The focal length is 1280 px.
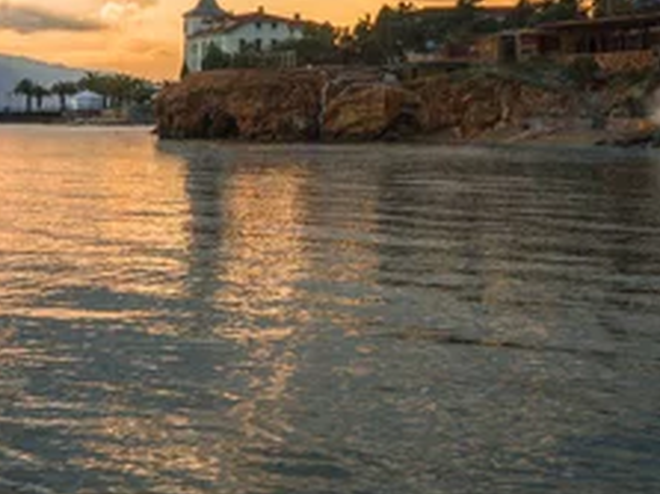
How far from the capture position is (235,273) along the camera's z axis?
2939cm

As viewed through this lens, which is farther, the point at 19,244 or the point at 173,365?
the point at 19,244

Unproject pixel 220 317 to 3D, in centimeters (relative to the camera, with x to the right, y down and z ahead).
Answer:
(-194, 125, 2310)

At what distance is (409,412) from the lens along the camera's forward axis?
15720mm

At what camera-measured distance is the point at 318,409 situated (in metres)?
15.9

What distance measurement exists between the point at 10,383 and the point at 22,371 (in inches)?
32.1

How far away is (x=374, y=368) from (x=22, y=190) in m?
45.0

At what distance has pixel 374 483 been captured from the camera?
1274cm

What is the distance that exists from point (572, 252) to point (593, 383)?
15.5 metres

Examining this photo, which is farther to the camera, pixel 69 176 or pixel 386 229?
pixel 69 176

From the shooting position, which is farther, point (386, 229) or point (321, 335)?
point (386, 229)

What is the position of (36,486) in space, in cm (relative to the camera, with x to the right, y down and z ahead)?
(-285, 233, 1283)

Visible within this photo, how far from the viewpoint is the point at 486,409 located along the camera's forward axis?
1582 cm

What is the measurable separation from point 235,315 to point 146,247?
12.4 metres

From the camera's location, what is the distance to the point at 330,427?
15.0 meters

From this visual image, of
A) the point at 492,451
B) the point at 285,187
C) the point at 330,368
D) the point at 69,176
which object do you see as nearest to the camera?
the point at 492,451

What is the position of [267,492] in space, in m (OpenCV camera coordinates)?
(-0.59, 2.33, 12.48)

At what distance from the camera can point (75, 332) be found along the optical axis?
2161 cm

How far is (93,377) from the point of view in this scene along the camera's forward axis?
18069 millimetres

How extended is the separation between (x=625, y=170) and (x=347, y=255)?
146 feet

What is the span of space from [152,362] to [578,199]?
34375 millimetres

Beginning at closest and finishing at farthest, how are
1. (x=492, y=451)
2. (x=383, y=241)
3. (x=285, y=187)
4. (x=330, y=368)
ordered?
1. (x=492, y=451)
2. (x=330, y=368)
3. (x=383, y=241)
4. (x=285, y=187)

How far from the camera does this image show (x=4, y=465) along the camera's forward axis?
13.6 m
